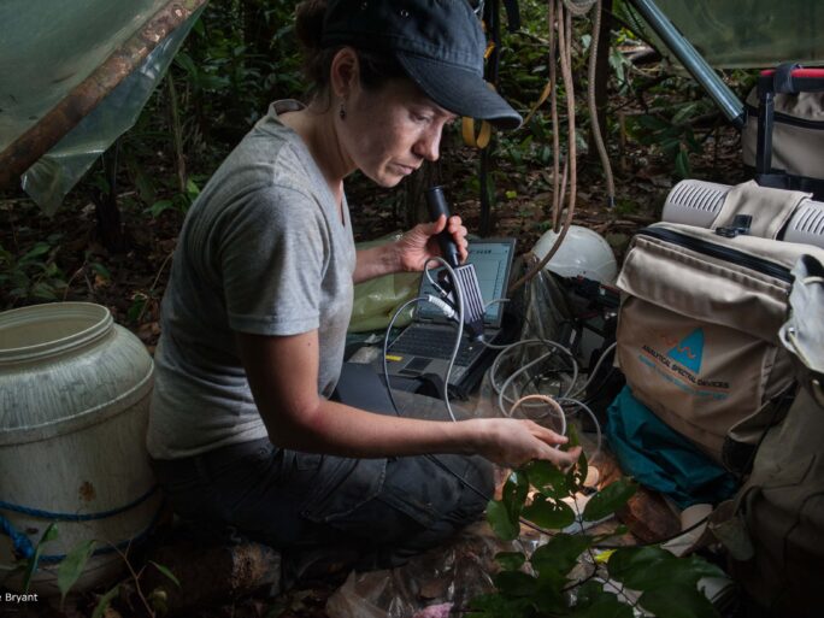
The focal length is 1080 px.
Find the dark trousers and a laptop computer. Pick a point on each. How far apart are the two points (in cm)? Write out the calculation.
Dark trousers: pixel (329, 498), depth ~ 191.8 cm
Laptop computer: pixel (443, 331), depth ~ 255.2 cm
Offset in the image plane ~ 35.9 cm
Depth offset = 255.2 - 191.8 = 63.4 cm
Straight-line distance = sqrt(offset in the image plane**2 + depth offset**2) = sqrt(35.9**2 + 63.4**2) = 72.9 cm
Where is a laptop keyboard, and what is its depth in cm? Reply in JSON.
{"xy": [435, 345], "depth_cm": 250.8}
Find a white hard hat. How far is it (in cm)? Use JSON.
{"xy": [580, 254], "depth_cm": 259.1}
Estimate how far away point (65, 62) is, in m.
1.770
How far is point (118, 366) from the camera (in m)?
1.980
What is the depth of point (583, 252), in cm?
259.8
